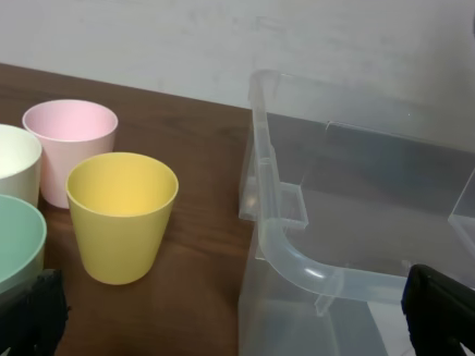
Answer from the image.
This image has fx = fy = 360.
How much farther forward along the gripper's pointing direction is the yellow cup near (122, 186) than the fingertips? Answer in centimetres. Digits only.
18.2

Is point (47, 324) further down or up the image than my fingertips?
down

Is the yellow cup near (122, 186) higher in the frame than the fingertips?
yes

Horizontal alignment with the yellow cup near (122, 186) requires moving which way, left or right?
left

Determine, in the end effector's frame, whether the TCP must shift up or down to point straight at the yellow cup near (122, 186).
down

